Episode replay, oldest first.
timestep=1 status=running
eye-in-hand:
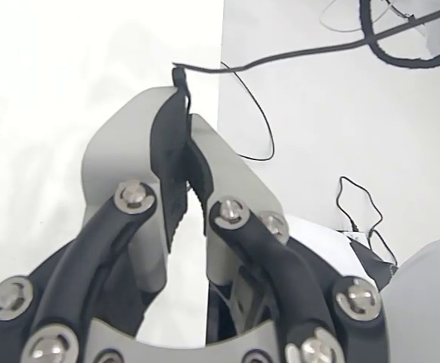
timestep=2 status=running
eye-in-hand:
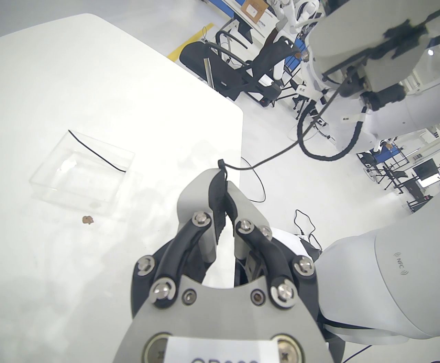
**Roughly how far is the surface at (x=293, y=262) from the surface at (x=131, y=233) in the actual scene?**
approximately 23.3 cm

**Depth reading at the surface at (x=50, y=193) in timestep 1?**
approximately 26.4 cm

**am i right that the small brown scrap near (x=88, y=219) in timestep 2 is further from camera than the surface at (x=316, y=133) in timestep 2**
no

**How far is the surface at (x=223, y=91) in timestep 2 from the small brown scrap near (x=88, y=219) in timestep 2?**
approximately 111.6 cm

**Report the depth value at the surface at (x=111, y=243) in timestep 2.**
approximately 21.5 cm

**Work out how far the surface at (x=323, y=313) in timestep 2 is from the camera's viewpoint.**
approximately 34.9 cm

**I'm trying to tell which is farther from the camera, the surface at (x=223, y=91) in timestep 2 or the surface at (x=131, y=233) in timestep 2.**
the surface at (x=223, y=91) in timestep 2

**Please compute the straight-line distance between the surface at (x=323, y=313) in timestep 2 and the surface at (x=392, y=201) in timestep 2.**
approximately 488.2 cm

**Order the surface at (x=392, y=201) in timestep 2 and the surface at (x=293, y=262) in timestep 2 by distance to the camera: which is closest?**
the surface at (x=293, y=262) in timestep 2

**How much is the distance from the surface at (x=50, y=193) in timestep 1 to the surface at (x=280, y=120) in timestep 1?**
approximately 157.9 cm

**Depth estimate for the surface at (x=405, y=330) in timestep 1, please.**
approximately 41.5 cm

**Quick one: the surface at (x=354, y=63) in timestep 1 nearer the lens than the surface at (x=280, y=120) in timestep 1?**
no

